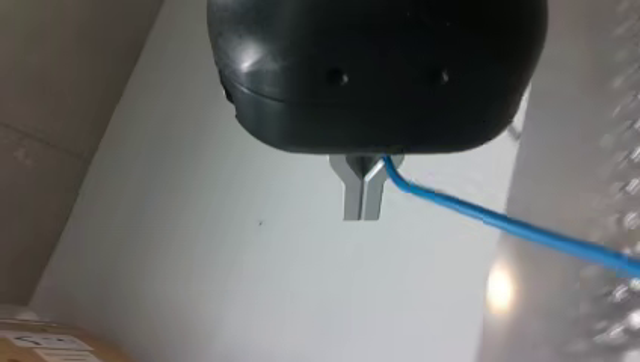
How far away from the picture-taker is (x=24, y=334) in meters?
1.457

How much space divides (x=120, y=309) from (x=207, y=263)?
1.298 feet

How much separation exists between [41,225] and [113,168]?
1.211 feet

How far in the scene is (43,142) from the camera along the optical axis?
6.030 feet

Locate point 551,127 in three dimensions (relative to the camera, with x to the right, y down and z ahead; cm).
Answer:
(13.5, -4.1, 27.5)

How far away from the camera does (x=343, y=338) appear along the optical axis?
40.15 inches

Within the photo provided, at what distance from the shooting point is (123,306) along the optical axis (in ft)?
4.915

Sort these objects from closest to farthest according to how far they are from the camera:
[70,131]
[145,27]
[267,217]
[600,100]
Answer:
[600,100]
[267,217]
[70,131]
[145,27]

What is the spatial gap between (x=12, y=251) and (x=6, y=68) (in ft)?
2.290

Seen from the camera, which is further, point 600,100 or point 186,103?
point 186,103

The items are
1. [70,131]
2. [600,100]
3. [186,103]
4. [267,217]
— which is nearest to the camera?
[600,100]

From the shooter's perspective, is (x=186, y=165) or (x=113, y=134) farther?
(x=113, y=134)

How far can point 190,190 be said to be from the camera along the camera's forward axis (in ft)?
5.028

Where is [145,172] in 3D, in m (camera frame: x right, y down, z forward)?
(-0.678, -0.085, 1.736)

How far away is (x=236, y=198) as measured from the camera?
1390 millimetres

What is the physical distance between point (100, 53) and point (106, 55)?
2.6cm

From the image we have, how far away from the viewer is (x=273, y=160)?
4.459 ft

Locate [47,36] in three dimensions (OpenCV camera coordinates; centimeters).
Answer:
(-109.2, -62.3, 180.6)

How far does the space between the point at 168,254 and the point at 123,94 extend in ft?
3.243

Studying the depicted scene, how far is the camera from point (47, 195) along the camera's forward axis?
1.873m

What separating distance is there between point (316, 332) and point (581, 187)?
887 millimetres

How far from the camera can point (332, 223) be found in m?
1.152
